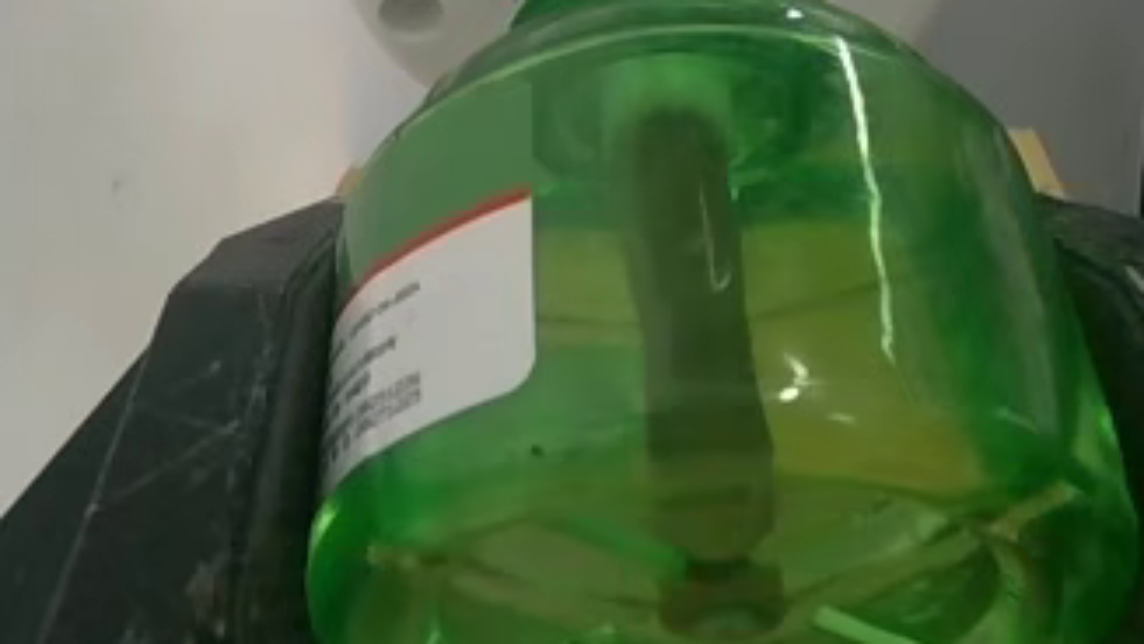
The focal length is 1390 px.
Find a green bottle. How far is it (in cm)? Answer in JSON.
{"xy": [813, 537], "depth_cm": 6.4}
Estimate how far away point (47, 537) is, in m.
0.06
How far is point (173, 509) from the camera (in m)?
0.06
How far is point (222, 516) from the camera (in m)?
0.06
